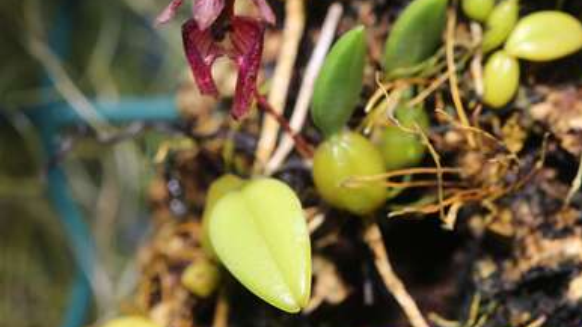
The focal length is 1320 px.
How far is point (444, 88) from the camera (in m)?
0.17
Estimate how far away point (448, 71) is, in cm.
16.4
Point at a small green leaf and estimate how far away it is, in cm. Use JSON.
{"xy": [264, 241], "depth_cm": 14.5}
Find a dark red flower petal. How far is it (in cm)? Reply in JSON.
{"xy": [246, 61], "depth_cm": 14.5}
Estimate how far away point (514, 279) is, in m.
0.16
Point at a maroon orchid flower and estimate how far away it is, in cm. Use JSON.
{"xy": [222, 33], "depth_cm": 14.5}
